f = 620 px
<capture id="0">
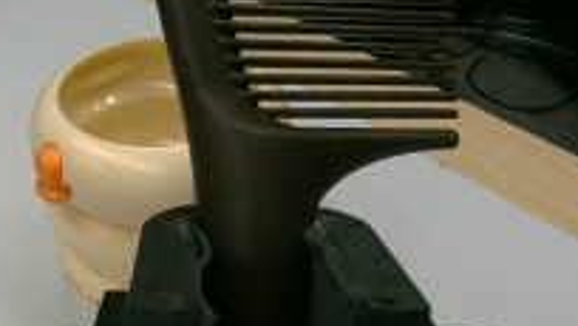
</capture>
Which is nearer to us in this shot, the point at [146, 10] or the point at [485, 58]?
point at [146, 10]
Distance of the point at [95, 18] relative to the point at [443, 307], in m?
0.352
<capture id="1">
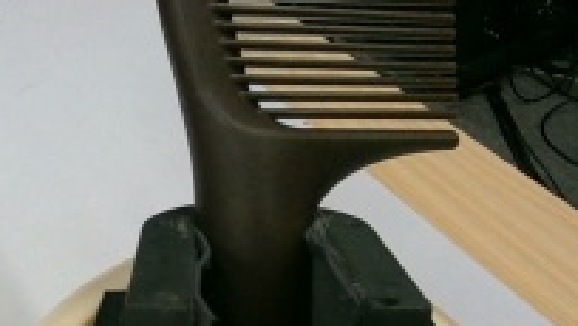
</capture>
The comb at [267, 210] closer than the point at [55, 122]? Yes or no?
yes
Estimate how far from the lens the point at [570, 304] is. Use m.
0.291
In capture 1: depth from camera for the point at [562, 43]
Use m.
1.803
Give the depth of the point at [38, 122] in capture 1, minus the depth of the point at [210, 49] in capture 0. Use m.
0.219
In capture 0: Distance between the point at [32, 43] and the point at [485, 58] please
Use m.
1.569
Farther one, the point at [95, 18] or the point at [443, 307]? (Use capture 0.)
point at [95, 18]
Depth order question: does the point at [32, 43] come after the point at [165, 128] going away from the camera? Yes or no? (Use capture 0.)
yes
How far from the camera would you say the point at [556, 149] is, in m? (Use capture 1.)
1.529
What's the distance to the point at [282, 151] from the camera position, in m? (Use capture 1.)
0.084
